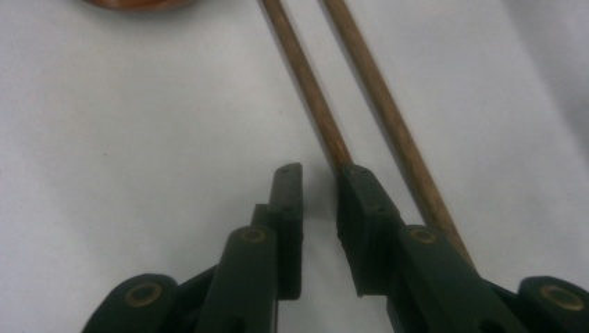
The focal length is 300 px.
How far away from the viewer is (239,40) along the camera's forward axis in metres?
0.110

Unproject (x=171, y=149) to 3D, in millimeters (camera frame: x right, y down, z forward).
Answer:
(-46, -7, 114)

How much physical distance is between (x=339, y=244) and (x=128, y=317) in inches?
3.21

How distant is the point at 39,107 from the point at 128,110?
33 mm

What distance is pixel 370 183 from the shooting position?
8.2 cm

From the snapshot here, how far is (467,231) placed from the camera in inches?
4.55

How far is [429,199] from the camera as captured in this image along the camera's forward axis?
0.367 feet

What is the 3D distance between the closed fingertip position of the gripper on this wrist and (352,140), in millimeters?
21

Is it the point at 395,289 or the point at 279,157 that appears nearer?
the point at 395,289

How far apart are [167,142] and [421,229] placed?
9.2 cm

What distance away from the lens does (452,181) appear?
0.114m

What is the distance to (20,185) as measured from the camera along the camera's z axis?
0.377 feet

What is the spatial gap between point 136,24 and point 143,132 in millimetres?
40

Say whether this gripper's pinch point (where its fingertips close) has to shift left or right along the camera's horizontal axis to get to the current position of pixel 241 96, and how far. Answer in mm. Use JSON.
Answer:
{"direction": "left", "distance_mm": 29}

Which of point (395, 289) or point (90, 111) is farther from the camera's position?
point (90, 111)

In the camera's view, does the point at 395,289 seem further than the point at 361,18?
No

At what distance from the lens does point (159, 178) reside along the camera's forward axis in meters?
0.115

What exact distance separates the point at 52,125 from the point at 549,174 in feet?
0.620

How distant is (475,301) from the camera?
49 millimetres

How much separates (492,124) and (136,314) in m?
0.125

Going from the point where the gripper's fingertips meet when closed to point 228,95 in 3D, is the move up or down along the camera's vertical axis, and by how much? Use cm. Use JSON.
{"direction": "up", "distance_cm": 3.3}

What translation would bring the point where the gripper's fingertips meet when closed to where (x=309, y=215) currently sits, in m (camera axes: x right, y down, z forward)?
(-0.003, 0.012, 0.003)

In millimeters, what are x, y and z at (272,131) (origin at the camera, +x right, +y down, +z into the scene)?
(-8, -13, 113)

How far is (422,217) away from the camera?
0.115 meters

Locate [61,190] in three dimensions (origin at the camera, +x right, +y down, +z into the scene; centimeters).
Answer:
(-8.9, 0.9, 11.5)
